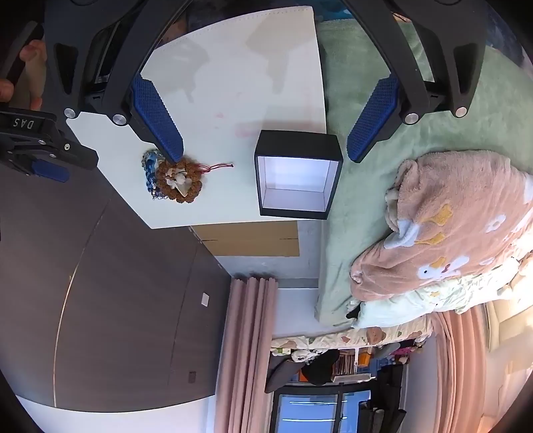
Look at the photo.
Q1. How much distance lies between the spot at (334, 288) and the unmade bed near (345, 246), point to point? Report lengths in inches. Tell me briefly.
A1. Just about 13.1 inches.

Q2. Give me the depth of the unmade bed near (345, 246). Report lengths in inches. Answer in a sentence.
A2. The camera is 19.8 inches from the unmade bed near (345, 246).

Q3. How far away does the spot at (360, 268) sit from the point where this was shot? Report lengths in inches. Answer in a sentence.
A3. It's roughly 21.9 inches from the lens.

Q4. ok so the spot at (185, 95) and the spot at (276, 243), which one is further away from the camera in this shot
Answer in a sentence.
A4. The spot at (276, 243) sits farther back.

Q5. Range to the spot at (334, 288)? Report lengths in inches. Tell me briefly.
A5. Close to 29.7 inches.

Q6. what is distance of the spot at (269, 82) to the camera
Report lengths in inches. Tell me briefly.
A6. Close to 8.1 inches.

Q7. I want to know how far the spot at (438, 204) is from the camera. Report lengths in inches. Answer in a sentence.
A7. That's 9.5 inches.

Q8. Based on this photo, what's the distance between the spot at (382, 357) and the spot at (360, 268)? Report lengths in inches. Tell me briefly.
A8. Looks like 82.5 inches.

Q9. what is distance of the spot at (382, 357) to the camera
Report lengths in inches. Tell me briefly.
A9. Maybe 65.4 inches.

